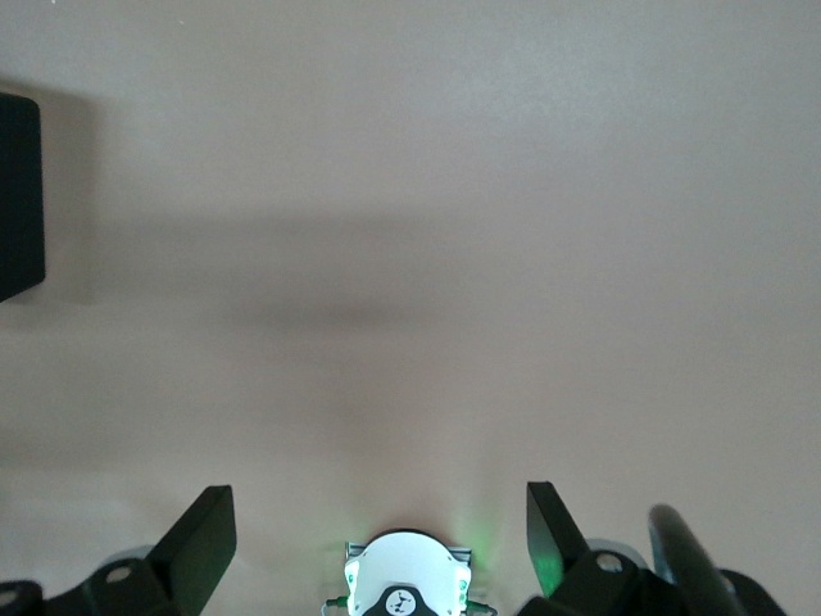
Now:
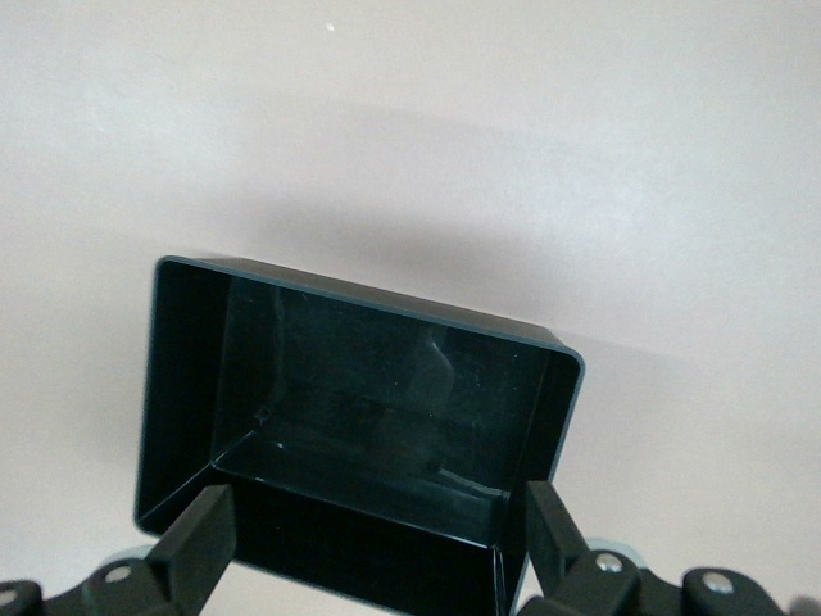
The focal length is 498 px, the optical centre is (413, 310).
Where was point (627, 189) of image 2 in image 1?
out of view
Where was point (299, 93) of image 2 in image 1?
out of view
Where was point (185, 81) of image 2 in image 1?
out of view
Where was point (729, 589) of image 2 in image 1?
on the gripper
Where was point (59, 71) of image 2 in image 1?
out of view
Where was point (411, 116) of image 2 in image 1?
out of view
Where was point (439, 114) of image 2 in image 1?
out of view
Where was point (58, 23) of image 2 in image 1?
out of view
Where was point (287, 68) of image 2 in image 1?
out of view
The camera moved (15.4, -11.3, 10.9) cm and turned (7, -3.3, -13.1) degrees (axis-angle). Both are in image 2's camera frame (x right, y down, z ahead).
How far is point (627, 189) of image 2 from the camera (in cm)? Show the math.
Same point in image 1: out of view, so can't triangulate
Estimated depth ≈ 39.5 cm
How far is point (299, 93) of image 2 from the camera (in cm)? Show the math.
Same point in image 1: out of view, so can't triangulate
Estimated depth ≈ 43.0 cm
